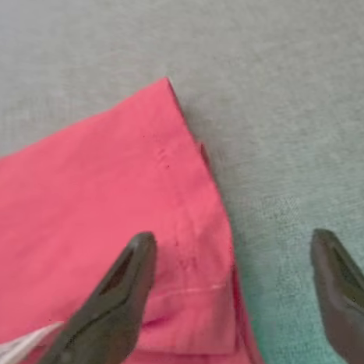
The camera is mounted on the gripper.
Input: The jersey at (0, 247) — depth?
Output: Around 0.158 meters
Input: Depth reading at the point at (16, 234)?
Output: Around 0.158 meters
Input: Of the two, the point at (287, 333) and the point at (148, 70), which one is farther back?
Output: The point at (148, 70)
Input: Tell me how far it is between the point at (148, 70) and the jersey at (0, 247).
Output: Around 0.114 meters
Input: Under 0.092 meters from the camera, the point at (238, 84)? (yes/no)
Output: No
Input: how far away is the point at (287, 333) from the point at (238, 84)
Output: Around 0.114 meters
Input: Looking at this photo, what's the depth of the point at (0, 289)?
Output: Around 0.149 meters
